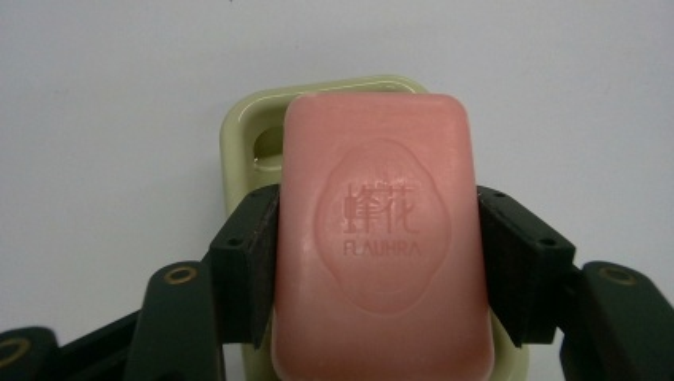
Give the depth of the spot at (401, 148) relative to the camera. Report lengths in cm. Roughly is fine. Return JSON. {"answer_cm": 9}
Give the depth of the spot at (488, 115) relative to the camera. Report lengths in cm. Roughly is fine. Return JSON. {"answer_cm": 17}
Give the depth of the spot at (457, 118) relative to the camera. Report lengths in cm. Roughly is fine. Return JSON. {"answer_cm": 9}
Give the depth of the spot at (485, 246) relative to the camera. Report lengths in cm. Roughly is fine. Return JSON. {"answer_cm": 8}
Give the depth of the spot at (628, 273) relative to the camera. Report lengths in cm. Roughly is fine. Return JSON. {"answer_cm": 7}
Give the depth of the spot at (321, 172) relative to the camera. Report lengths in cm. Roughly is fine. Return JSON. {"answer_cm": 8}
